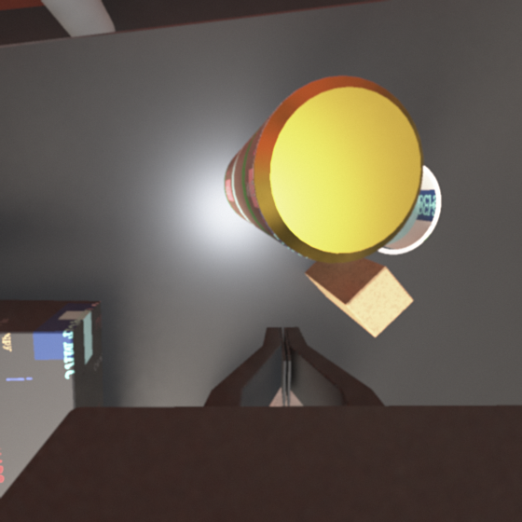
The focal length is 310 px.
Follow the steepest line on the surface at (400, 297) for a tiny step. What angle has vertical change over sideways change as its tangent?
0°
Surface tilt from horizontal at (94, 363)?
90°
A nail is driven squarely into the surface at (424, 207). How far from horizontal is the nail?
0°
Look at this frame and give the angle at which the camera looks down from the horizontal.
74°
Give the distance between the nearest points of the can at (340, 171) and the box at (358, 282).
42mm
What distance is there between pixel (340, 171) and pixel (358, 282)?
100mm
